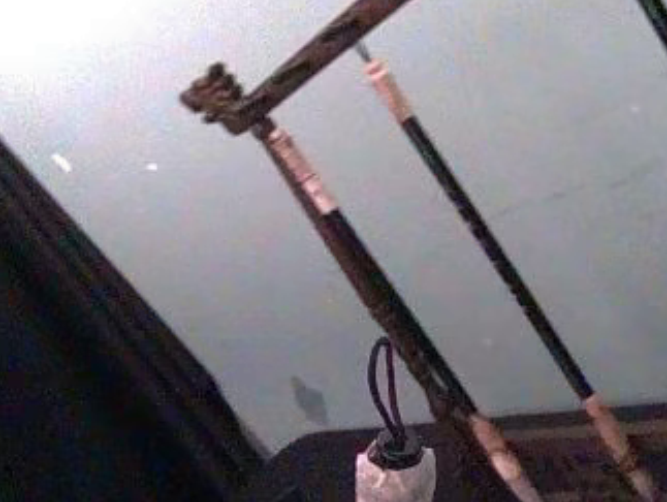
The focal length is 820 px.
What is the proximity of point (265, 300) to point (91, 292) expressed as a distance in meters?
0.305

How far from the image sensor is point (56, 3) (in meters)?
0.816

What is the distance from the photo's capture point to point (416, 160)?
0.619 meters

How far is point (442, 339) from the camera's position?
72.9 cm

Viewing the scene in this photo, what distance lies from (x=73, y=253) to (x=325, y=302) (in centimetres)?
42.9

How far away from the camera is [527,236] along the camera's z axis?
59.2 cm

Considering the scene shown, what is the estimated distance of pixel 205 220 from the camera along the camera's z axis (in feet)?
2.880

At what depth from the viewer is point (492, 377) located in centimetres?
71.4

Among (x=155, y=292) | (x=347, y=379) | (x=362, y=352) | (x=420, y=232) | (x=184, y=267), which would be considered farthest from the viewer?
(x=155, y=292)

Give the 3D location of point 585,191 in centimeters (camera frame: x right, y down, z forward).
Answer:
(16.6, -3.9, 53.4)

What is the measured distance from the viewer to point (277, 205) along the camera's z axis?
30.54 inches

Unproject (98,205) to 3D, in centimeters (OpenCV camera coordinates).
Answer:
(-29.5, -5.7, 102.8)

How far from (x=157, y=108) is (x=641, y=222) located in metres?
0.485

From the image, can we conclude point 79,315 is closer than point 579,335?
No

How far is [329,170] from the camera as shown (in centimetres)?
69.4

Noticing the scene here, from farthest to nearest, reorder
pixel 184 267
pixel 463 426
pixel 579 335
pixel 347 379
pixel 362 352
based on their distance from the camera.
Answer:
1. pixel 184 267
2. pixel 347 379
3. pixel 362 352
4. pixel 579 335
5. pixel 463 426

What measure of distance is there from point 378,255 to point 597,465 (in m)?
0.339

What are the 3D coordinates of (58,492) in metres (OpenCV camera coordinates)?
(-0.342, 0.302, 1.010)

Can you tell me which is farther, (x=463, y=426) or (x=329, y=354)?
(x=329, y=354)

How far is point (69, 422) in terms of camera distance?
1040 mm

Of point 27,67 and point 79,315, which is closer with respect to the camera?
point 27,67

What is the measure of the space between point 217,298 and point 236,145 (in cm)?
26.3

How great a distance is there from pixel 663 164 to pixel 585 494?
0.201 meters
